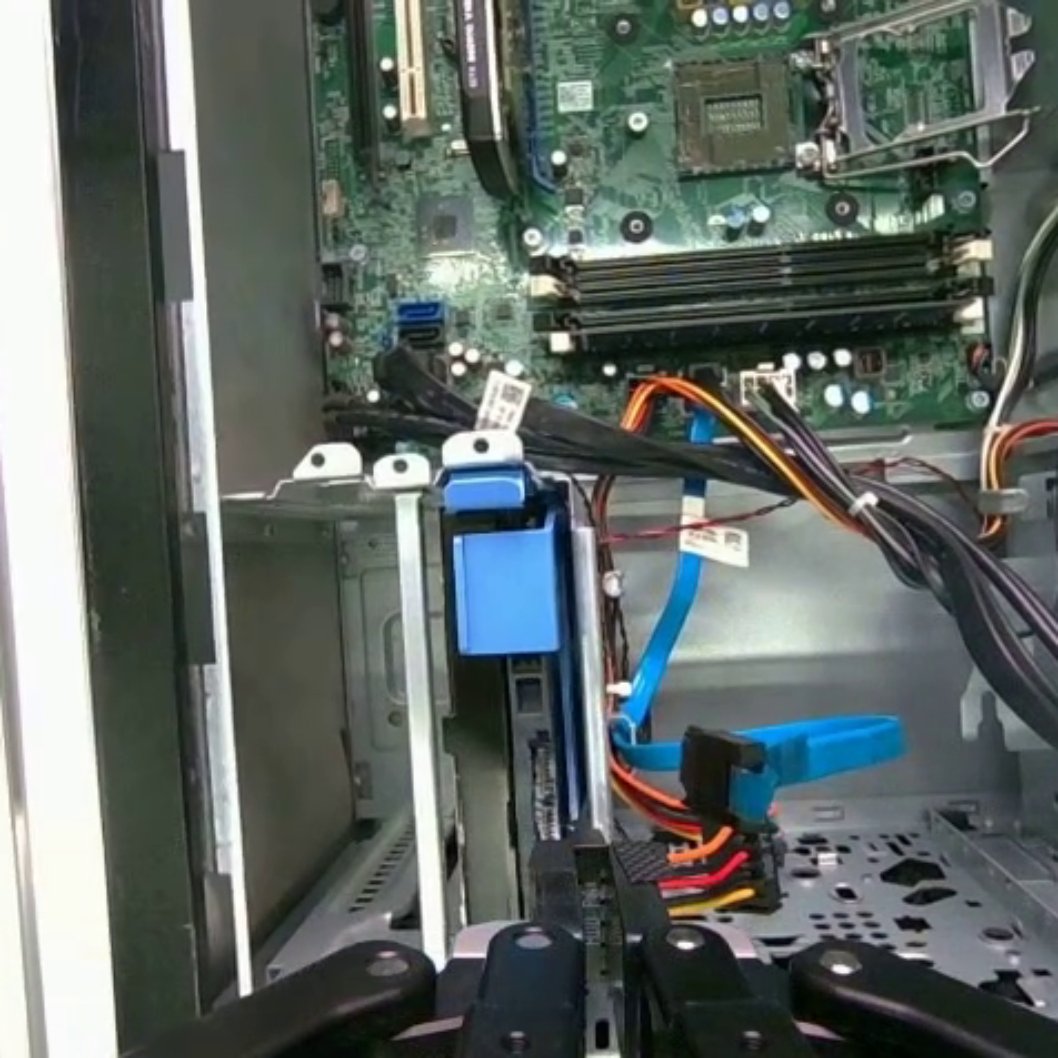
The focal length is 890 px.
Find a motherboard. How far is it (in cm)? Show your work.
Position in the image: (579, 194)
Endpoints: (321, 214), (983, 214)
Apparent size = 983 - 321 = 662 px
Actual size ~ 24.4 cm
Depth = focal length * actual size / apparent size = 890 * 24.4 / 662 = 32.8 cm
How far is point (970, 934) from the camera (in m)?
0.242
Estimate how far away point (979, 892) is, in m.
0.268
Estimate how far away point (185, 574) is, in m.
0.183
